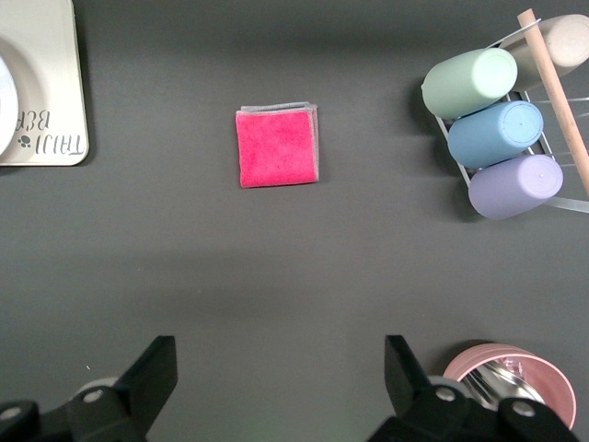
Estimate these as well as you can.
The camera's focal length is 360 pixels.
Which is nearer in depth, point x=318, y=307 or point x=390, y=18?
point x=390, y=18

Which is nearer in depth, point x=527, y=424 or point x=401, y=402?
point x=527, y=424

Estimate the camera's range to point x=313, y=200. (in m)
0.569

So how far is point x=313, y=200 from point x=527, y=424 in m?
0.488

